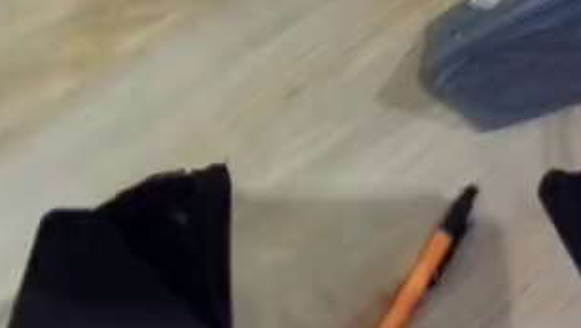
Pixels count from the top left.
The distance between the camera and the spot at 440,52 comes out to 40.4 centimetres.
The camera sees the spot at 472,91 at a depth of 39.2 centimetres.
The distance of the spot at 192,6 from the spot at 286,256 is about 17.1 centimetres.
